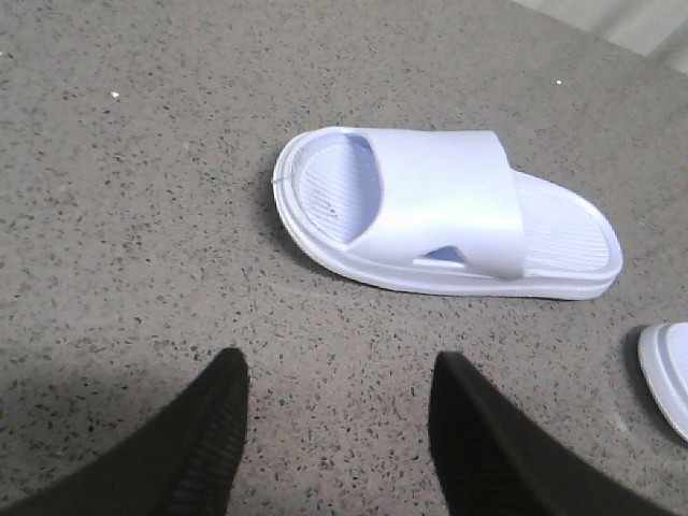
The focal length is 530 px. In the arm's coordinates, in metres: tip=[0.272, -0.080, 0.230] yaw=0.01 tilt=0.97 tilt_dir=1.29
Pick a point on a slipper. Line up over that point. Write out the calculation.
Slipper: at (421, 212)
Spot straight below the gripper: (212, 465)
Error right in the image ≈ 0.075 m
Error up in the image ≈ 0.113 m
Image right, in the arm's axes = (cos(yaw), sin(yaw)) = (cos(0.01), sin(0.01)) = (1.000, 0.010)
Image up, in the arm's axes = (-sin(yaw), cos(yaw)) = (-0.010, 1.000)
Move = error right × image right + error up × image up = 0.075 × (1.000, 0.010) + 0.113 × (-0.010, 1.000) = (0.074, 0.114) m
Goal = tip + move = (0.272, -0.080) + (0.074, 0.114) = (0.346, 0.034) m
Distance to move = √(0.074² + 0.114²) = 0.136 m
Already lined up (within 0.02 m)? 0.136 ≥ 0.02, so no
